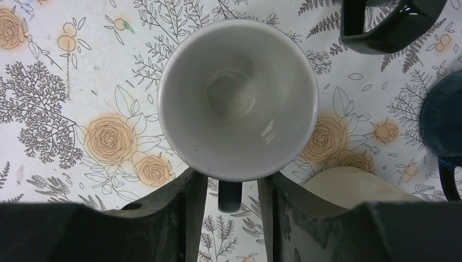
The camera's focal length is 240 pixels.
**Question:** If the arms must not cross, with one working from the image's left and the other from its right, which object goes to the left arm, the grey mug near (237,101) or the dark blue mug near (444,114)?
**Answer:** the grey mug

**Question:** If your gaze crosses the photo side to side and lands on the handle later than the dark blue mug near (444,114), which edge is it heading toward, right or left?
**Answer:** left

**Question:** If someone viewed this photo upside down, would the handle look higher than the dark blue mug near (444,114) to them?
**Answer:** yes

